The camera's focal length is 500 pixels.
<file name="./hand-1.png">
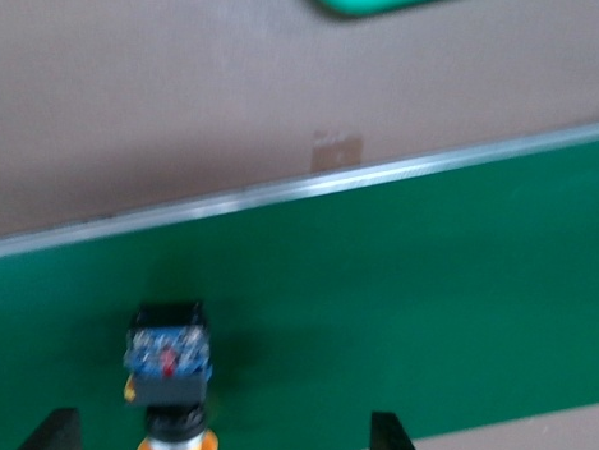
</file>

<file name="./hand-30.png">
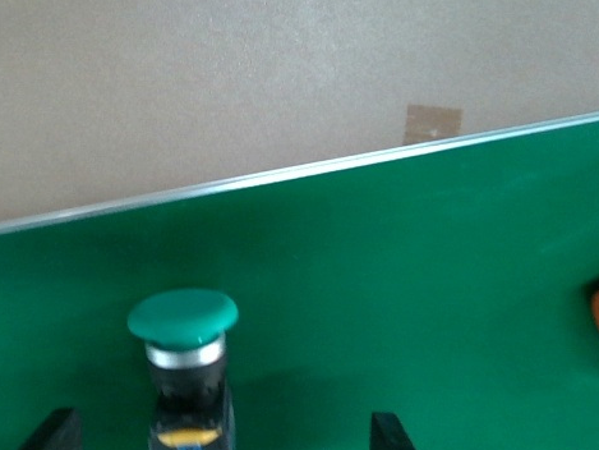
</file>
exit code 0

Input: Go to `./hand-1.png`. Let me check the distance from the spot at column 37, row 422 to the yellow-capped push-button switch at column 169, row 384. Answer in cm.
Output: Close to 8.7 centimetres.
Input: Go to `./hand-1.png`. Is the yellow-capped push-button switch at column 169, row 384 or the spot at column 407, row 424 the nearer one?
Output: the yellow-capped push-button switch at column 169, row 384
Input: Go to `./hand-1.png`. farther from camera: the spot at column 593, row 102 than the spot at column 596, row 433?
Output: No.
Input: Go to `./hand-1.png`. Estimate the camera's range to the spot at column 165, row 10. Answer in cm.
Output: 26.1 centimetres or so.
